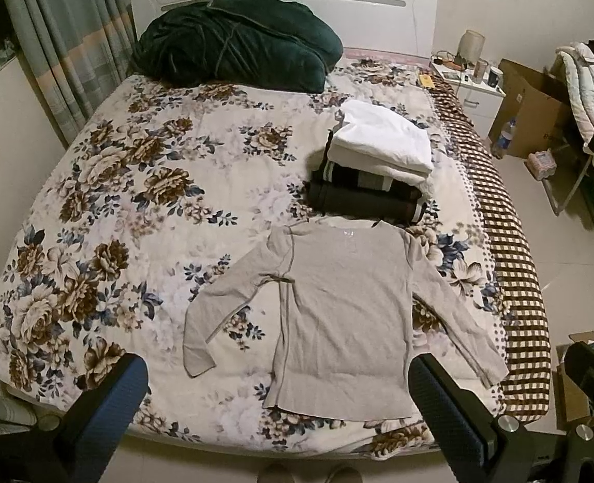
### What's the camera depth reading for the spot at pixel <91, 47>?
122 centimeters

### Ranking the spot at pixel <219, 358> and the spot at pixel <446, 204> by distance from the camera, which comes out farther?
The spot at pixel <446, 204>

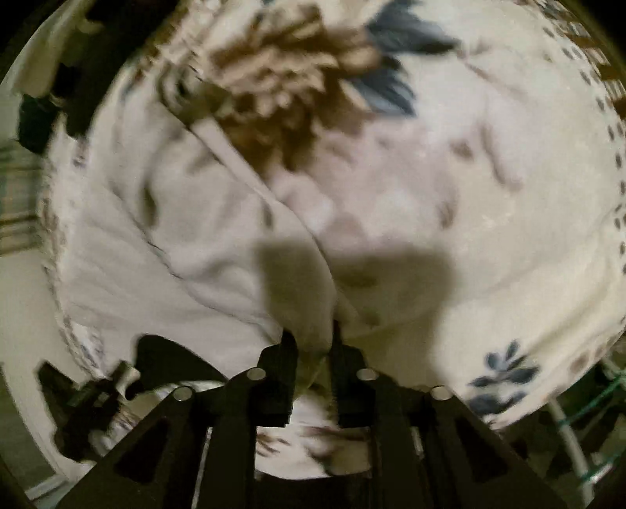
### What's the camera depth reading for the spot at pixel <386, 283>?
13 centimeters

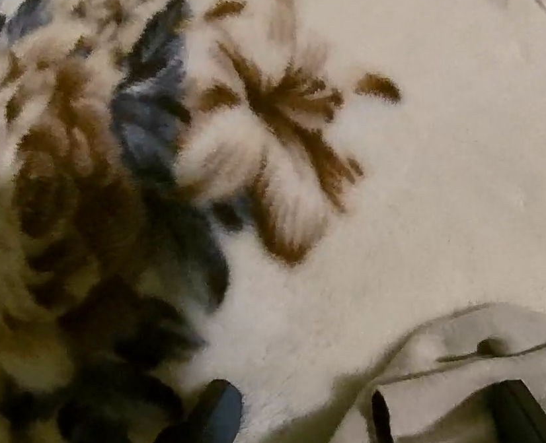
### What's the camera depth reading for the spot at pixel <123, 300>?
11 centimeters

